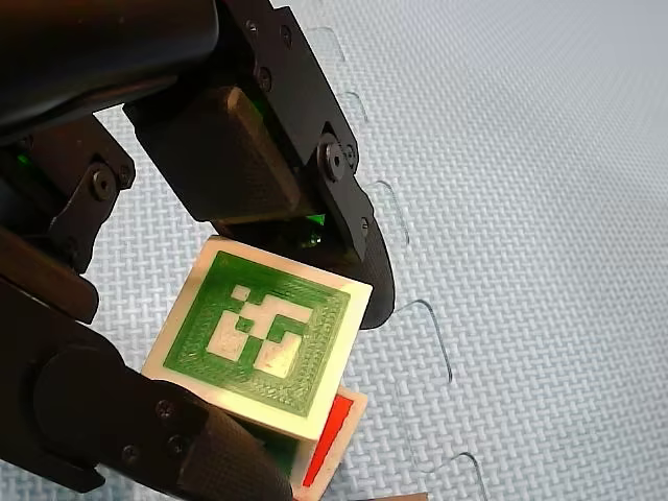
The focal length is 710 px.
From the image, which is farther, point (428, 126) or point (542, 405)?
point (428, 126)

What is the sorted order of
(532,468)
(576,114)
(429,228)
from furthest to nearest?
(576,114) > (429,228) > (532,468)

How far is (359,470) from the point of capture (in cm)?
19.0

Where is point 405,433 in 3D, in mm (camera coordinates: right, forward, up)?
(35, 198, -43)

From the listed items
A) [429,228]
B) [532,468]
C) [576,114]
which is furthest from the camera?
[576,114]

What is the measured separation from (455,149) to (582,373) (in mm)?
113

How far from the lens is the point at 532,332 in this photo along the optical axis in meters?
0.228

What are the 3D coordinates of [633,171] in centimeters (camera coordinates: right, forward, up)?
(17.3, 30.2, 5.6)

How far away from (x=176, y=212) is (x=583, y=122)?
214mm

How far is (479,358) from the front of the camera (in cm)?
21.9

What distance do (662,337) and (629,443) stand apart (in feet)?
0.181

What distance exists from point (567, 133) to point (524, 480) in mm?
190

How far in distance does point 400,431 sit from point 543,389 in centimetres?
5.4

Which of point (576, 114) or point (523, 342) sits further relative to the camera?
point (576, 114)

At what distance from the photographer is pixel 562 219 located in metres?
0.268

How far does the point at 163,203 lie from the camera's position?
0.794 feet

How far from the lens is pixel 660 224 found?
279 mm

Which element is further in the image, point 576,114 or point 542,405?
point 576,114

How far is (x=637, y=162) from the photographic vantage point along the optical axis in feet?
1.011

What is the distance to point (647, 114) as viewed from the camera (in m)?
0.344

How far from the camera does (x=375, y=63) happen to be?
31.8 cm

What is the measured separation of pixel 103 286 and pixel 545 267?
0.518 ft

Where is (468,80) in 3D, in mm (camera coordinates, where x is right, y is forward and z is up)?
(91, 323, 101)
